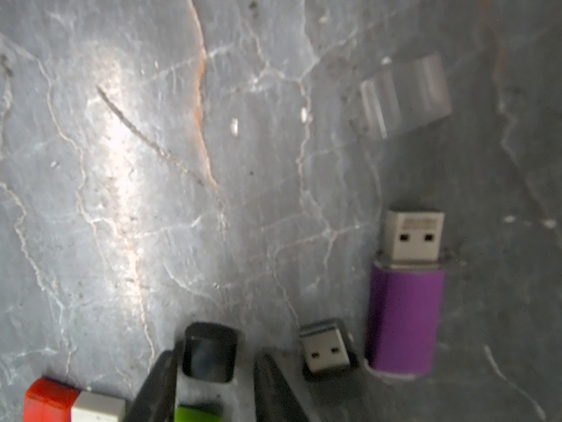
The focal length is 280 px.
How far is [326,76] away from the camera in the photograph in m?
0.075

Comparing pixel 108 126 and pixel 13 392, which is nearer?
pixel 108 126

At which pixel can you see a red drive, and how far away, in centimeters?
(46,419), 8.8 centimeters

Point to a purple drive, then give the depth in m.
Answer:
(405, 313), 0.087 m

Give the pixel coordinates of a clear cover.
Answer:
[405, 95]

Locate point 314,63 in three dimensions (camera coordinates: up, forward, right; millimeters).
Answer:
(35, 74, 8)

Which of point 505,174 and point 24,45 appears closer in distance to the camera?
point 24,45

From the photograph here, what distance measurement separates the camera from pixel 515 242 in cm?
9.3

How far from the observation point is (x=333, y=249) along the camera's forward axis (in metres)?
0.088

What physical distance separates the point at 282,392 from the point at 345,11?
0.305 ft

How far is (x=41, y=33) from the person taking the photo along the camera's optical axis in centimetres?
6.3

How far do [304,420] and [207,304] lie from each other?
0.127 ft

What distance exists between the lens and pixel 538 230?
9.2cm

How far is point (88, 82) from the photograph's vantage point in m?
0.068

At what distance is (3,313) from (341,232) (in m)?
0.119

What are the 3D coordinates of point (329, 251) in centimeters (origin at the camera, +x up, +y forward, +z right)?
(-1.1, 8.8, 1.3)

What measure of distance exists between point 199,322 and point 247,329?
0.016 meters

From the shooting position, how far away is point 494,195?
8.8 centimetres

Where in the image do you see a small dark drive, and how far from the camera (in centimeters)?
[325,351], 9.0 centimeters

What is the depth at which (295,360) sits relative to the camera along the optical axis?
98mm

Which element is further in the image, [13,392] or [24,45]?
[13,392]
